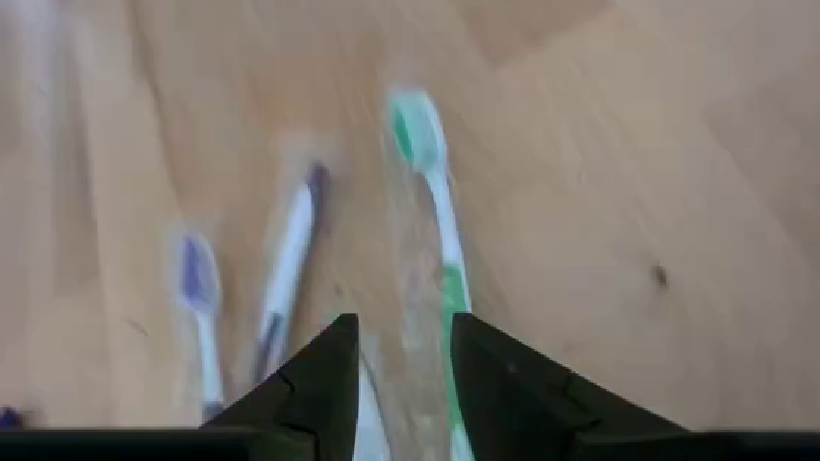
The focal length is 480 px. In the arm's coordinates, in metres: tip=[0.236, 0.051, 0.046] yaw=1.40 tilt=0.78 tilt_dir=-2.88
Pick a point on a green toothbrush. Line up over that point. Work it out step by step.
Green toothbrush: pixel (455, 295)
Where the gripper would land: (446, 352)
Gap right in the picture ≈ 0.004 m
Gap up in the picture ≈ 0.018 m
Picture right, in the arm's axes = (cos(yaw), sin(yaw)) = (cos(1.40), sin(1.40)) = (0.170, 0.985)
Picture up, in the arm's axes = (-sin(yaw), cos(yaw)) = (-0.985, 0.170)
Move = gap right × picture right + gap up × picture up = 0.004 × (0.170, 0.985) + 0.018 × (-0.985, 0.170) = (-0.017, 0.007) m
Goal = tip + move = (0.236, 0.051) + (-0.017, 0.007) = (0.219, 0.058) m
Length of the move = √((-0.017)² + 0.007²) = 0.018 m
Lined up before the move (within 0.02 m)? 0.018 < 0.02, so yes
